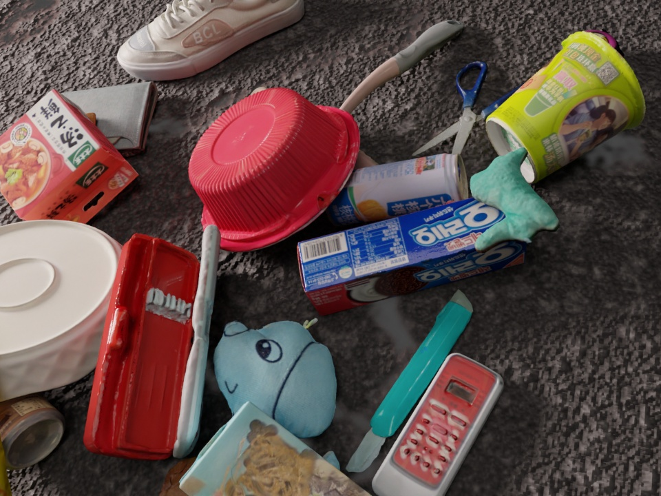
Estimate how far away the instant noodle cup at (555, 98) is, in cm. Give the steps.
Opposite edges: (491, 144), (630, 67)
Actual size: about 15.7 cm
Size in pixels = sqrt((630 - 491)^2 + (144 - 67)^2) = 159 px
Focal length: about 630 px
Depth = focal length * actual size / size in pixels = 630 * 15.7 / 159 = 62.2 cm
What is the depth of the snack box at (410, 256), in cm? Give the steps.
Opposite edges: (307, 298), (525, 243)
Actual size: about 20.8 cm
Size in pixels = sqrt((525 - 307)^2 + (298 - 243)^2) = 225 px
Depth = focal length * actual size / size in pixels = 630 * 20.8 / 225 = 58.2 cm
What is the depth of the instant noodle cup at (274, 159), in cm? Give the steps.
Opposite edges: (188, 164), (355, 164)
Actual size: about 16.5 cm
Size in pixels = 355 - 188 = 167 px
Depth = focal length * actual size / size in pixels = 630 * 16.5 / 167 = 62.2 cm
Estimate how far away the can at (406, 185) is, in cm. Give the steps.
Opposite edges: (327, 209), (468, 180)
Actual size: about 13.9 cm
Size in pixels = sqrt((468 - 327)^2 + (209 - 180)^2) = 144 px
Depth = focal length * actual size / size in pixels = 630 * 13.9 / 144 = 60.8 cm
